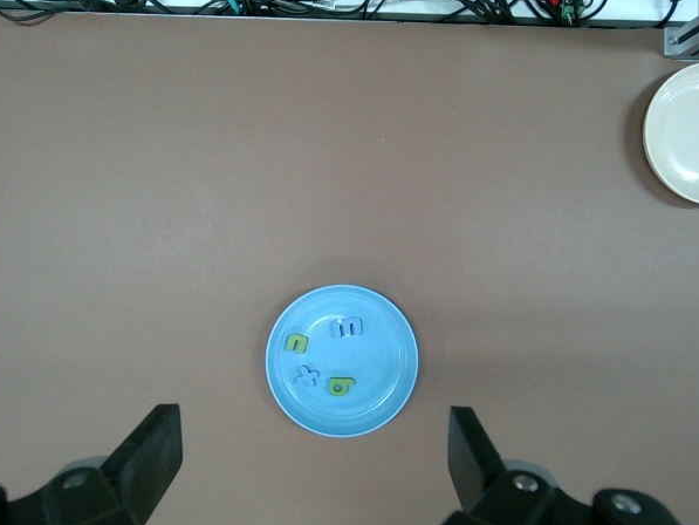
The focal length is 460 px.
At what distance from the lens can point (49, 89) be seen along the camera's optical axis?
0.613 m

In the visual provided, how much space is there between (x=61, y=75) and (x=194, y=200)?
0.835ft

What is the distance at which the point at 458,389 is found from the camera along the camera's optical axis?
0.626 metres

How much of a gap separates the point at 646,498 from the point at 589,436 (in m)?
0.630

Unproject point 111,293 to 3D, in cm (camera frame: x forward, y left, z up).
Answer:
(60.8, 32.2, -4.2)

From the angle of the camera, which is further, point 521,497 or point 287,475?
point 287,475

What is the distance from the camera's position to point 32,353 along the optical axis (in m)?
0.601

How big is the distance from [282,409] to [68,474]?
505 millimetres

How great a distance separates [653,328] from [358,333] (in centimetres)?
41.8

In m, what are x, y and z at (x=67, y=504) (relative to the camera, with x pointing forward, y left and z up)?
(0.096, 0.060, -0.052)

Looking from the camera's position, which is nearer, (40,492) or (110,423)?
(40,492)

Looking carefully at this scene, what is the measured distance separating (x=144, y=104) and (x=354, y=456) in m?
0.562

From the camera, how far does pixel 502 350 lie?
630 mm

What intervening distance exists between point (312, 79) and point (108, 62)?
28.3 centimetres

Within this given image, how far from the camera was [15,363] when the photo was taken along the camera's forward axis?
600 mm

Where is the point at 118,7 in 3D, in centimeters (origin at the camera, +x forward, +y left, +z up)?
(62.3, 32.2, 35.6)

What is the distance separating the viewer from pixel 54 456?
0.599 meters

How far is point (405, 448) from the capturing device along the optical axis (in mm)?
621

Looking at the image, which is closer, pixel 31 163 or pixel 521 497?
pixel 521 497

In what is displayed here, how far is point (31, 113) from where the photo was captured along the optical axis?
0.610 m

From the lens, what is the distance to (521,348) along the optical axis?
2.071ft
